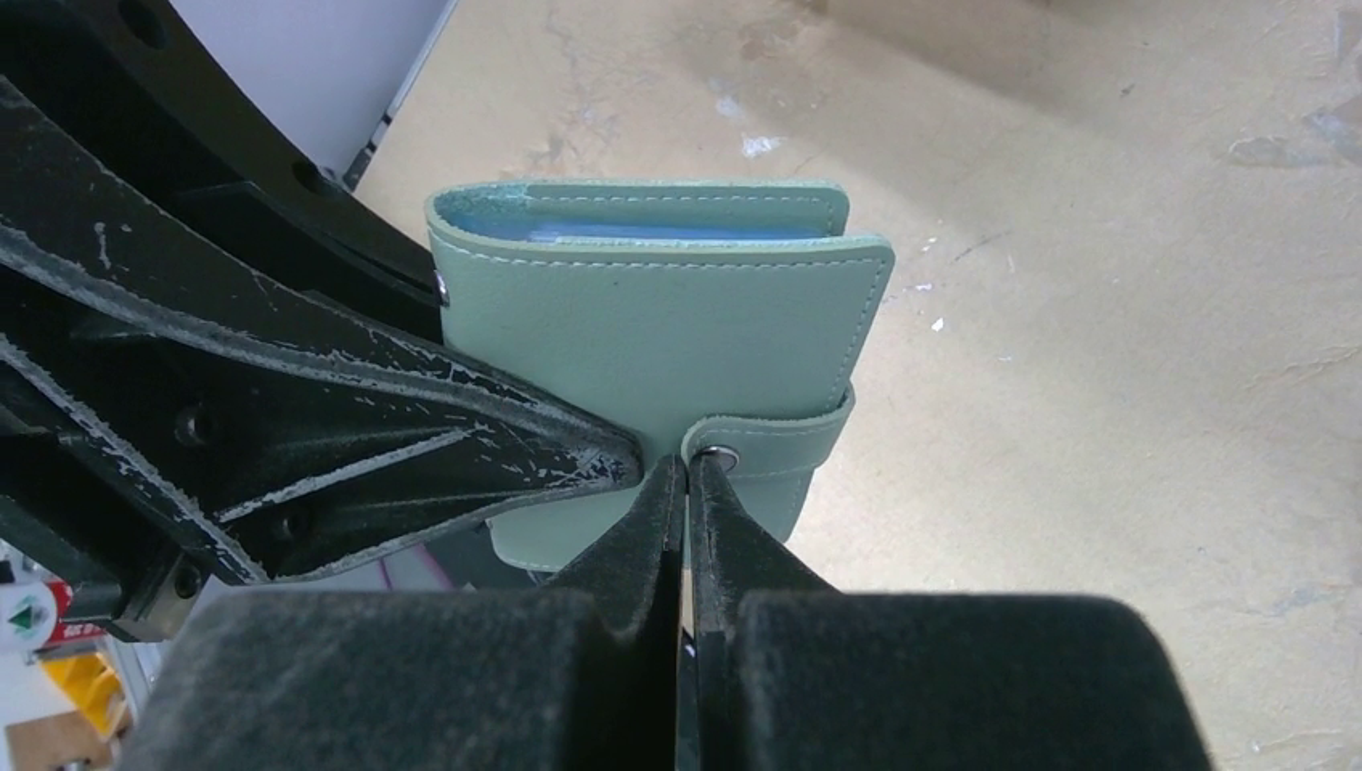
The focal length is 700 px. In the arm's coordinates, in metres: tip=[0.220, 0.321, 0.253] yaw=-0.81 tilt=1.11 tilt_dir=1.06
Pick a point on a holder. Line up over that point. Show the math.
Holder: pixel (659, 330)
Going straight down, the gripper lands at: (930, 479)
Error right in the picture ≈ 0.011 m (as if seen from straight overhead; perspective puts the point's pixel left of the landing spot)
Error up in the picture ≈ 0.023 m
Picture right, in the arm's axes = (cos(yaw), sin(yaw)) = (cos(-0.81), sin(-0.81)) = (0.689, -0.724)
Picture up, in the arm's axes = (-sin(yaw), cos(yaw)) = (0.724, 0.689)
Move = error right · picture right + error up · picture up = 0.011 · (0.689, -0.724) + 0.023 · (0.724, 0.689) = (0.024, 0.008) m
Goal = tip + move = (0.220, 0.321) + (0.024, 0.008) = (0.244, 0.329) m
Length of the move = √(0.024² + 0.008²) = 0.025 m
Lined up before the move (within 0.02 m)? 0.025 ≥ 0.02, so no
